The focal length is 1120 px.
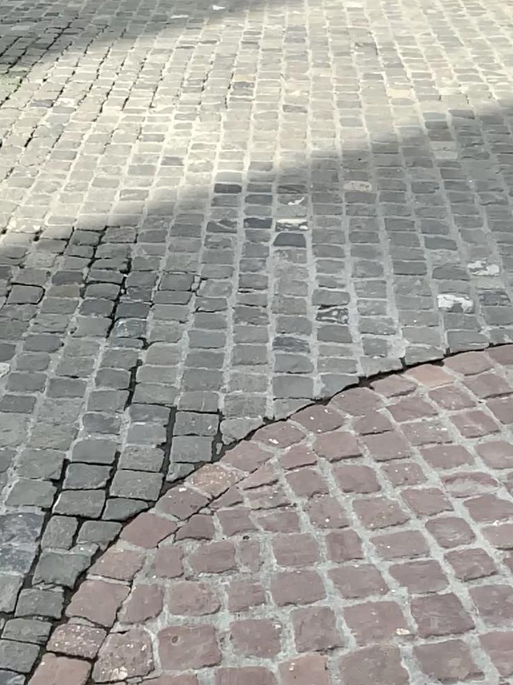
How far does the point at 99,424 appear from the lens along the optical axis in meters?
2.56

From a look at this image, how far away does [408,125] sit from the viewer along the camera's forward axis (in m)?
4.41

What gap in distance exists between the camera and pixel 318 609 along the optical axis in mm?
2029

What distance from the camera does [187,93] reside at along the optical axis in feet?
15.4

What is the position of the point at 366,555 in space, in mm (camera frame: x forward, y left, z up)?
(2163, -213, -414)

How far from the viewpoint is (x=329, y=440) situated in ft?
8.30

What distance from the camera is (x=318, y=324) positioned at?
9.90ft

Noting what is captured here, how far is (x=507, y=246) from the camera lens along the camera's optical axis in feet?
11.4

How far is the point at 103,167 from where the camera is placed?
3.96 meters

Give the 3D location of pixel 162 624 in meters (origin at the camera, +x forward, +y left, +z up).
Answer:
(1.99, 0.17, -0.51)

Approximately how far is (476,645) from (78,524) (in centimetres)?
82

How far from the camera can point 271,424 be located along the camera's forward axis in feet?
8.47

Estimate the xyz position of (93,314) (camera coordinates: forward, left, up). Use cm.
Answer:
(303, 45, 8)
